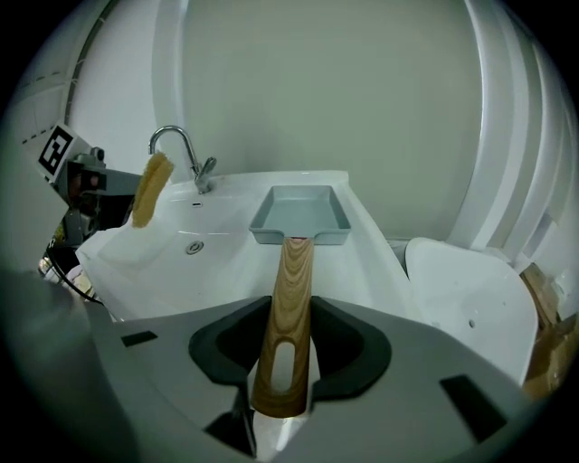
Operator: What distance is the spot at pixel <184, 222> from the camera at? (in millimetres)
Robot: ~473mm
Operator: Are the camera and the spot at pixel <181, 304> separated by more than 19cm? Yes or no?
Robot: yes
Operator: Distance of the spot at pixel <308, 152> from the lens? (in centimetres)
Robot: ~50.9cm
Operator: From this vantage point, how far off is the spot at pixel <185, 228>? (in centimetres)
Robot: ~48.2cm
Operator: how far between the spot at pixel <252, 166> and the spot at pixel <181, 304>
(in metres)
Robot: ~0.573m
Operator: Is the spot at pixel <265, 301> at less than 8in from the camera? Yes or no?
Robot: yes
